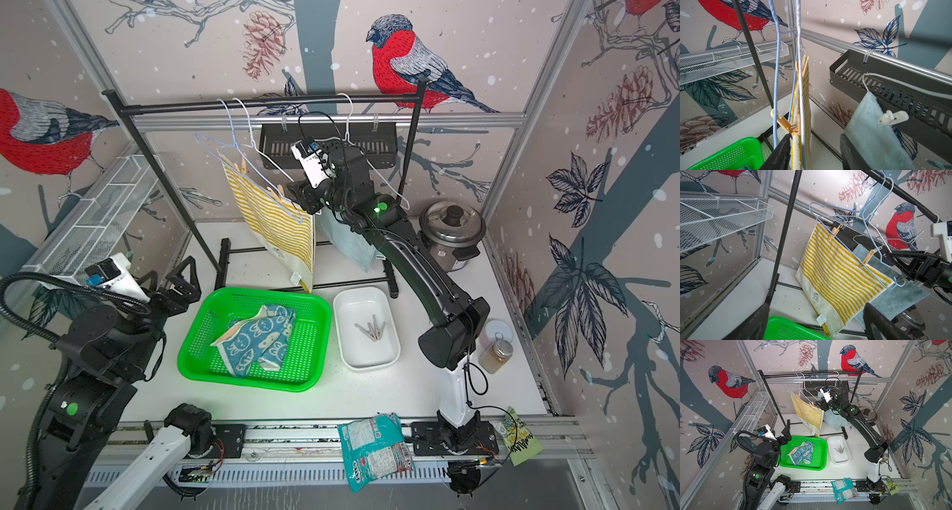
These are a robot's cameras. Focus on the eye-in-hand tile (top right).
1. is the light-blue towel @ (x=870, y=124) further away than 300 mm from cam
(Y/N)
N
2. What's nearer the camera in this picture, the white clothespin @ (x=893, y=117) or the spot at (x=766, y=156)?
the white clothespin @ (x=893, y=117)
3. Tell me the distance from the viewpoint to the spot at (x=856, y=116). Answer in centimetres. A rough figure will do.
24 cm
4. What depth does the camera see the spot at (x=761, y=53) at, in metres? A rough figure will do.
0.51 m
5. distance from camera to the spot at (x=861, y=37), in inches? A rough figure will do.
14 in
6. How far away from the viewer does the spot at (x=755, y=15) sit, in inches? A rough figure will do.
18 in
